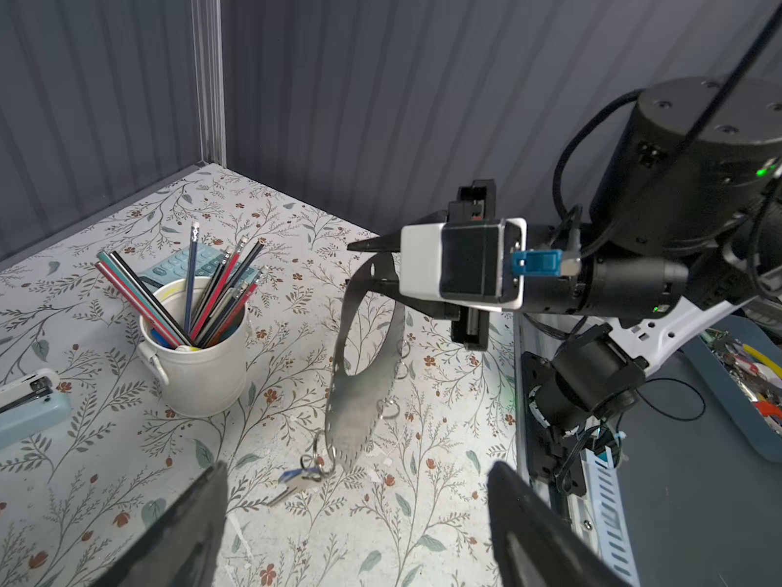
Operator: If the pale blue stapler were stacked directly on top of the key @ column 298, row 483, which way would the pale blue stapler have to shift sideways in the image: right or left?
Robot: right
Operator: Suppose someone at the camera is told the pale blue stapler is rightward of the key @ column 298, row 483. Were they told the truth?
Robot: no
